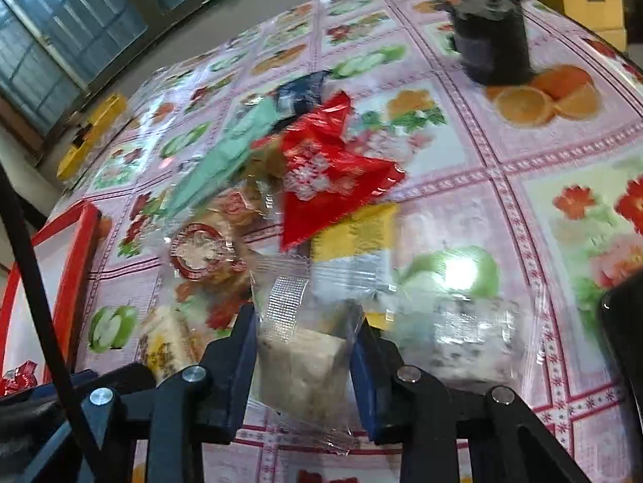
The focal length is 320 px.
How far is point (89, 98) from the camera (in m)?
1.408
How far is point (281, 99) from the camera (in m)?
0.270
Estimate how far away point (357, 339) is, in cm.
9.7
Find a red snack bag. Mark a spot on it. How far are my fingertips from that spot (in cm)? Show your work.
Where the fingertips would meet: pixel (303, 320), depth ≈ 12.9 cm
Red snack bag: pixel (329, 181), depth ≈ 15.6 cm
Ahead = object depth - fingertip depth = 15.6 - 12.9 = 2.7 cm
Right of the fingertips ≈ 1.3 cm
Down from the fingertips ≈ -6.1 cm
Total distance = sqrt(ahead^2 + right^2 + down^2) = sqrt(2.7^2 + 1.3^2 + (-6.1)^2) = 6.8 cm
